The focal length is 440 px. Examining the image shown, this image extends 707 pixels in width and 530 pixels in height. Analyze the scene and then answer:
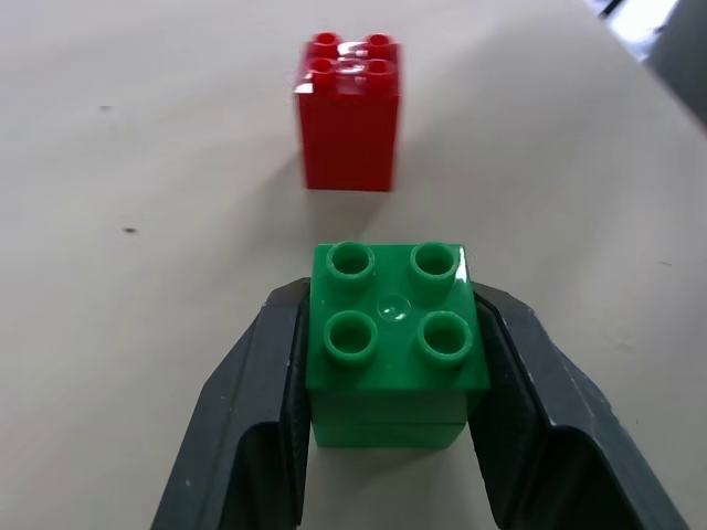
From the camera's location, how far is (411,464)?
0.09m

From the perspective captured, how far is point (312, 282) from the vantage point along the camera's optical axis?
3.24 inches

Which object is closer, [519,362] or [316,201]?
[519,362]

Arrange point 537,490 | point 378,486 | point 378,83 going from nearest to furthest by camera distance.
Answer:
point 537,490
point 378,486
point 378,83

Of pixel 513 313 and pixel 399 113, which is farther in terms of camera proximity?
pixel 399 113

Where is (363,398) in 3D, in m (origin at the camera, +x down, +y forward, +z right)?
(0.022, 0.072, 0.002)

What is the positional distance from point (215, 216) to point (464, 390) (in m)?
0.11

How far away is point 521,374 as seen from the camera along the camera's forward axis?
0.209 feet

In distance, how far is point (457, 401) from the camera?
0.07 m

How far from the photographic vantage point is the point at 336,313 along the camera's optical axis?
7.7 cm

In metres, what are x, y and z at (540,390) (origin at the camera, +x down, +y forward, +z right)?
(0.017, 0.060, 0.026)

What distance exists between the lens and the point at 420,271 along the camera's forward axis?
7.7cm

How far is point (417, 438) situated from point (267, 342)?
0.04 m

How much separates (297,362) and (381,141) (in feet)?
0.30

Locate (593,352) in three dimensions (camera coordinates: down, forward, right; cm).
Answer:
(2.2, 11.2, 6.3)

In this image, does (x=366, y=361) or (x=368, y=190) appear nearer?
(x=366, y=361)

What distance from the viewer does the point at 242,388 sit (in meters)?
0.06

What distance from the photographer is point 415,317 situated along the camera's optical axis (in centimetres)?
7.7

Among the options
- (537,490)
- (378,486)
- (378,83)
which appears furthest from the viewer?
(378,83)

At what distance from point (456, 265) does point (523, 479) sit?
0.04 m

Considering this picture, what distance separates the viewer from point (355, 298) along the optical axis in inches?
3.11

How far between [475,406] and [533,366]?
0.02 metres

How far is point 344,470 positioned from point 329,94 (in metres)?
0.10
